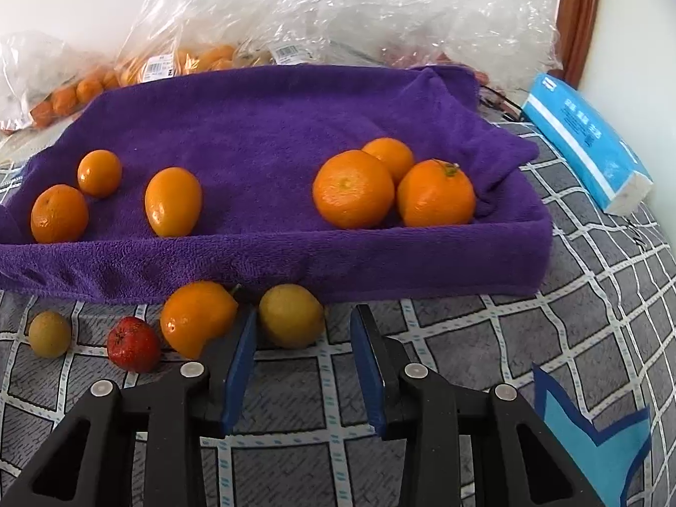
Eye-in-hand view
Input: Can you estimate how wide the yellow-green fruit near [291, 314] actually is (m)?
Output: 0.027
Input: I need to know which of the purple towel near [255, 135] and the yellow-green fruit near [291, 314] is farther from the camera.
Output: purple towel
Input: need distance the yellow-green fruit near [291, 314] to the purple towel near [255, 135]
Give it in m.
Output: 0.158
